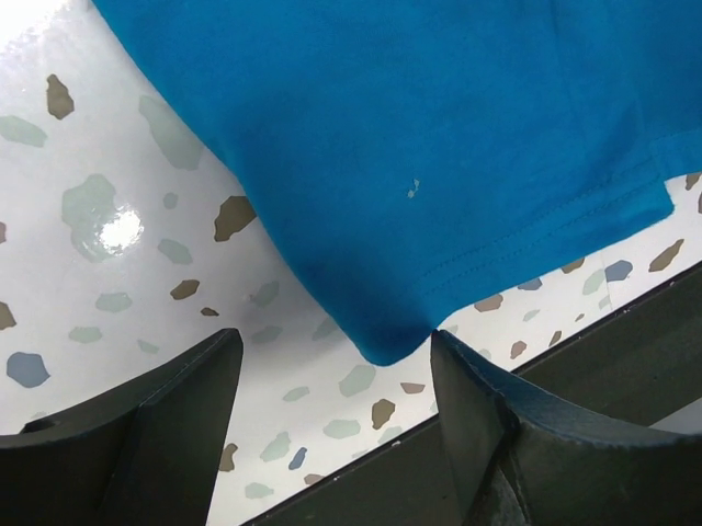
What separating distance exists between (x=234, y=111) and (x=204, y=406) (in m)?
0.078

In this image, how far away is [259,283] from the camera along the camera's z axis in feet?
0.492

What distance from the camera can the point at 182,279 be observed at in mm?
142

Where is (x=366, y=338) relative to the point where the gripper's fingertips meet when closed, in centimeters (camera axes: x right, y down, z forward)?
(1.1, 0.2, 1.0)

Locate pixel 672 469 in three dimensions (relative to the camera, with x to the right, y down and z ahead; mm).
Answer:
(31, 20, 42)

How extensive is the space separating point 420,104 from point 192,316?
104 mm

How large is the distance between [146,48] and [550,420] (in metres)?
0.118

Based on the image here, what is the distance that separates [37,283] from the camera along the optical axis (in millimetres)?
130

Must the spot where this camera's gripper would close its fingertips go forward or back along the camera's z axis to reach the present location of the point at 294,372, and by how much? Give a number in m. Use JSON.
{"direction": "forward", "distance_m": 0.027}

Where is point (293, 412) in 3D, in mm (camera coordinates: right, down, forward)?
(-28, 64, 188)

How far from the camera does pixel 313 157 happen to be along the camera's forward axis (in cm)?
12.5

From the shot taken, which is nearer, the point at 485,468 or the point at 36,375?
the point at 485,468

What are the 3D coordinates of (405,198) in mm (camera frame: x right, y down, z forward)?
(15, -22, 139)

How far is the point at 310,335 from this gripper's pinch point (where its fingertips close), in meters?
0.023

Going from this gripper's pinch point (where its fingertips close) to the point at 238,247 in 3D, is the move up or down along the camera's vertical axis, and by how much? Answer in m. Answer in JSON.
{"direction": "up", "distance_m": 0.031}

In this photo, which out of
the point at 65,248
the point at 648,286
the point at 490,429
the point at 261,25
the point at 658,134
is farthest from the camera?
the point at 648,286

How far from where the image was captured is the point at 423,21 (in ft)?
0.381

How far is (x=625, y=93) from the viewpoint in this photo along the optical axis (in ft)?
0.447

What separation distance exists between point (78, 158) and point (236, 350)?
0.072m

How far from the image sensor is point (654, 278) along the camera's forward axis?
204 mm

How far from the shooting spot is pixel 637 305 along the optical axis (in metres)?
0.209

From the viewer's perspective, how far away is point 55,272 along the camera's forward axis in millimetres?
130

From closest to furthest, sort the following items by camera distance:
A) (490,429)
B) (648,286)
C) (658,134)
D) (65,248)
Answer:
(490,429) → (65,248) → (658,134) → (648,286)

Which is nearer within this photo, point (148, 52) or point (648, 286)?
point (148, 52)

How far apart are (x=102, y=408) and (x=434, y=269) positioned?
0.359 ft

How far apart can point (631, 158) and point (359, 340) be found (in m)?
0.113

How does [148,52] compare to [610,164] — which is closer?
[148,52]
